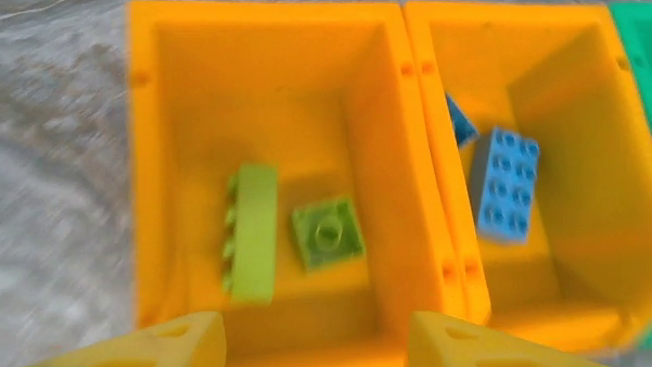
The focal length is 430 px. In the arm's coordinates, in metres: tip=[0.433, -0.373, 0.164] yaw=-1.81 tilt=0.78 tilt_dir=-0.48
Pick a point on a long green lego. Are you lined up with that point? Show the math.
Long green lego: at (253, 245)
Going straight down, the gripper lands at: (255, 319)
Offset right in the picture: about -0.006 m
Offset up in the picture: about 0.034 m
Picture right, in the arm's axes = (cos(yaw), sin(yaw)) = (cos(-1.81), sin(-1.81)) = (-0.237, -0.972)
Picture up, in the arm's axes = (-sin(yaw), cos(yaw)) = (0.972, -0.237)
Move = offset right * picture right + offset up * picture up = -0.006 * (-0.237, -0.972) + 0.034 * (0.972, -0.237) = (0.034, -0.002) m
Target = tip + move = (0.433, -0.373) + (0.034, -0.002) = (0.467, -0.375) m
Length of the move = sqrt(0.034^2 + (-0.002)^2) = 0.034 m
Lined up (within 0.02 m)? 0.034 >= 0.02, so no
